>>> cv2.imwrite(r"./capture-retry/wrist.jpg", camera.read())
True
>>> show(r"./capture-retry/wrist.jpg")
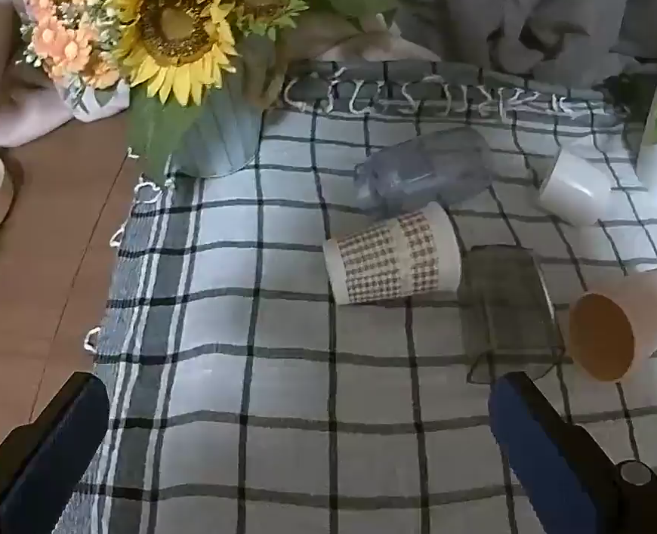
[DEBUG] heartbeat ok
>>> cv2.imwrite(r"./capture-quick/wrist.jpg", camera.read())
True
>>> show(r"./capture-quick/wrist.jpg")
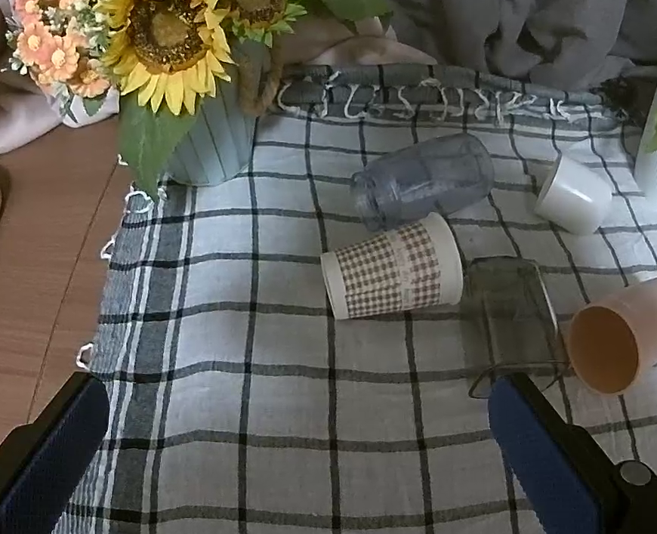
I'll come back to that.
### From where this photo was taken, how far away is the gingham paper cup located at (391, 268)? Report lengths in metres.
0.323

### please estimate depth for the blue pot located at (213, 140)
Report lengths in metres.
0.403

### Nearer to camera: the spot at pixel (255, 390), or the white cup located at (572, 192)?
spot at pixel (255, 390)

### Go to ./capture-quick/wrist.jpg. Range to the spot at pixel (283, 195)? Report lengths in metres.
0.444

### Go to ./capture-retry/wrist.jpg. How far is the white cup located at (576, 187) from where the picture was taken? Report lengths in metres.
0.394

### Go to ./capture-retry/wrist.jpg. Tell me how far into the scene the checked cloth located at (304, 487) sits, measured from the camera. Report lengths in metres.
0.279

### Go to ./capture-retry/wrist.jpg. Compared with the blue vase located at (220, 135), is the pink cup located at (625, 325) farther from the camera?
no

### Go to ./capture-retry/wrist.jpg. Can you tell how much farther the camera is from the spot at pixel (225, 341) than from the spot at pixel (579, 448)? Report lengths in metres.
0.271

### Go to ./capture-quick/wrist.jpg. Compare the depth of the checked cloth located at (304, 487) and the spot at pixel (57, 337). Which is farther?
spot at pixel (57, 337)

